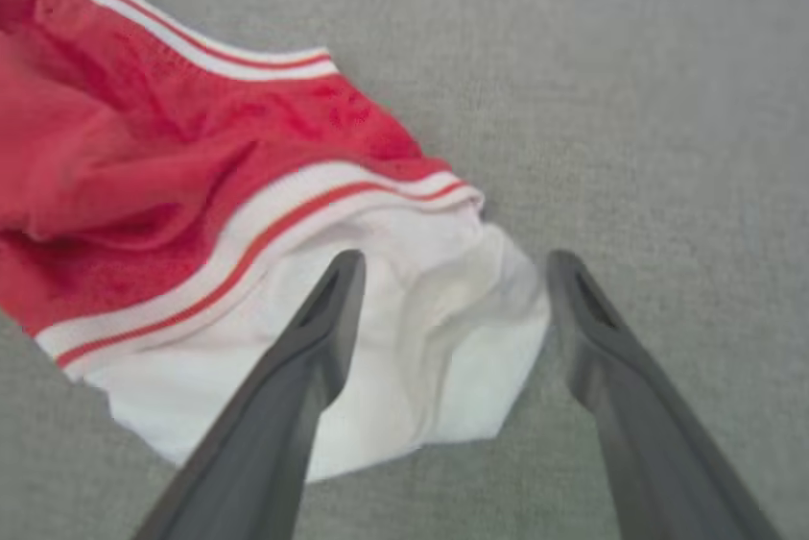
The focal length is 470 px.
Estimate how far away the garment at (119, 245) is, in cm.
16.8
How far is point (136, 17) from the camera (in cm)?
19.5
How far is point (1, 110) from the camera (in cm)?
15.6
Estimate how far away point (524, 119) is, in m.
0.19
